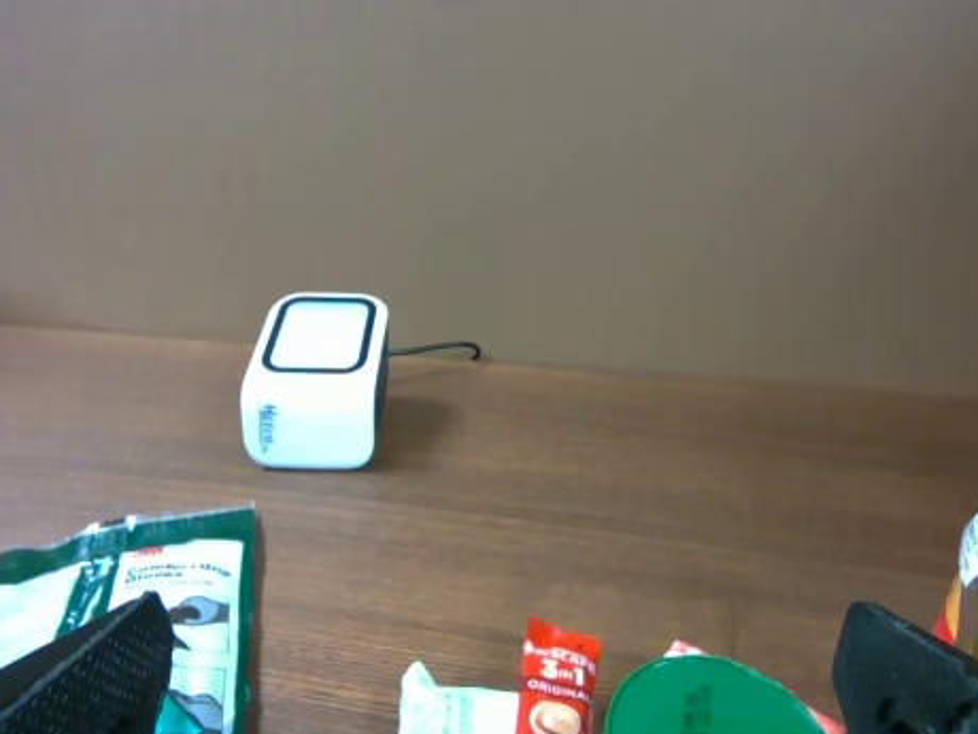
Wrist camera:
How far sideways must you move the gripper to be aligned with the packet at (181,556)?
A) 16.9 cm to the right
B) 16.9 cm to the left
B
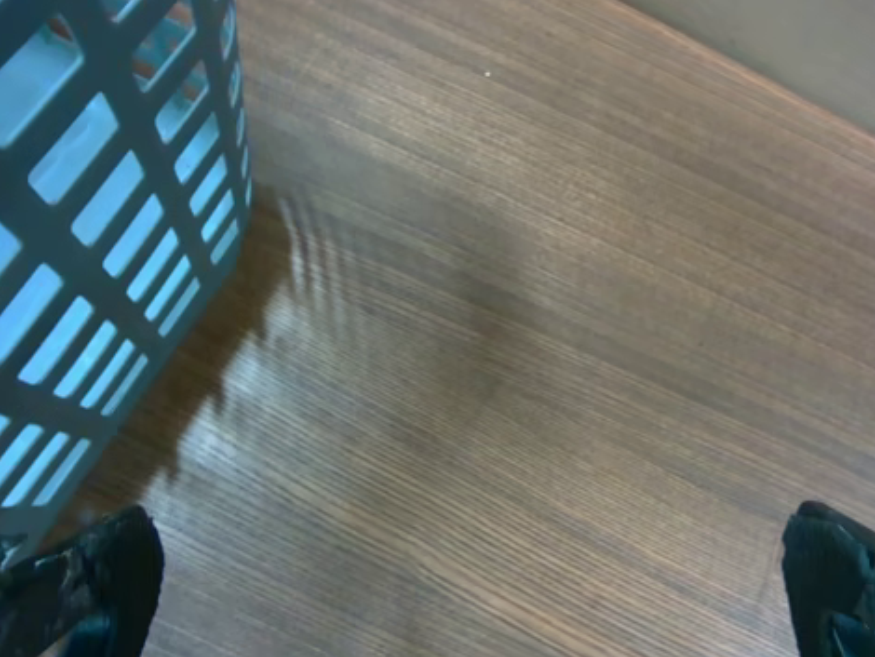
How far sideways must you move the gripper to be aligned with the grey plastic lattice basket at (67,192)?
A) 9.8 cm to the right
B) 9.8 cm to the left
B
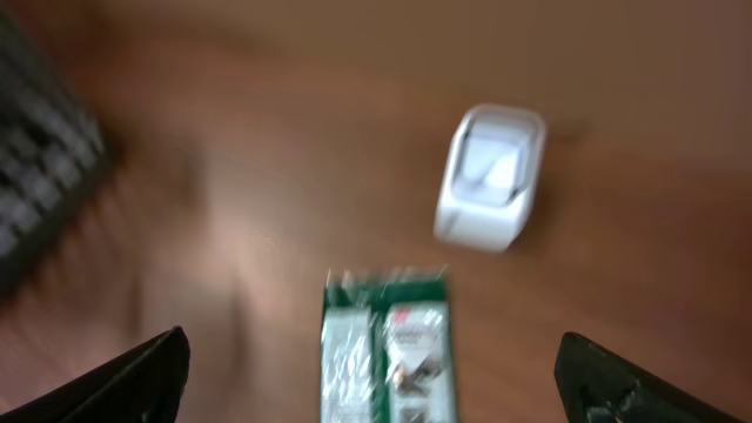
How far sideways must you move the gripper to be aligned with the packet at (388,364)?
1.5 cm to the right
